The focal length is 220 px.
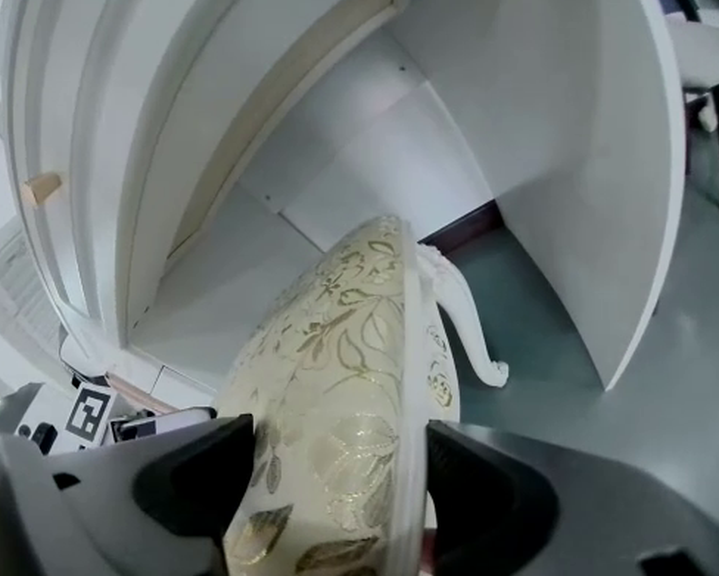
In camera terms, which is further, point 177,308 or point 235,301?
point 235,301

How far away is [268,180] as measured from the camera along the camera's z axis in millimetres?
638

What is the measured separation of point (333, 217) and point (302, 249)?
0.504ft

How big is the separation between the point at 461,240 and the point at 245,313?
2.490 feet

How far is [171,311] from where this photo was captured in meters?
0.324

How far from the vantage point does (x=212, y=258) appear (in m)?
0.449

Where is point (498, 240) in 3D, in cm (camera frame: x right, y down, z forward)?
(47.5, -16.8, 70.6)

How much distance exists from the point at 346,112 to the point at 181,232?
496mm

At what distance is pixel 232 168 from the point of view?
13.20 inches

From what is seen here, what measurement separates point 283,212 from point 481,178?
64.7 centimetres

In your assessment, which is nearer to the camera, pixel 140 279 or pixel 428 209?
pixel 140 279

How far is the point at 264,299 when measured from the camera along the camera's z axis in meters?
0.524

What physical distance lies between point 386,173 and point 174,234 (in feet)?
1.950

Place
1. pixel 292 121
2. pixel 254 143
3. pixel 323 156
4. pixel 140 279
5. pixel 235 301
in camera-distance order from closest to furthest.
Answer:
pixel 140 279, pixel 254 143, pixel 235 301, pixel 292 121, pixel 323 156

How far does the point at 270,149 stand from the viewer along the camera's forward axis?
574 millimetres

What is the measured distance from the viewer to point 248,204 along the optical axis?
0.628 meters

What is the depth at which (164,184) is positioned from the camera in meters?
0.118

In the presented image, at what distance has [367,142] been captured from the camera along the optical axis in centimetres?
57.5

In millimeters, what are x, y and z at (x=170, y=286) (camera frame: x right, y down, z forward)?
(-359, -12, 340)

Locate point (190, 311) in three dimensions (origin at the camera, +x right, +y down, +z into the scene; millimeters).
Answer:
(-323, 39, 356)

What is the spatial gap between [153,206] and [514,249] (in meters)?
0.831

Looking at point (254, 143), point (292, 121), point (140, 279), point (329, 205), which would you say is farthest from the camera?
point (329, 205)
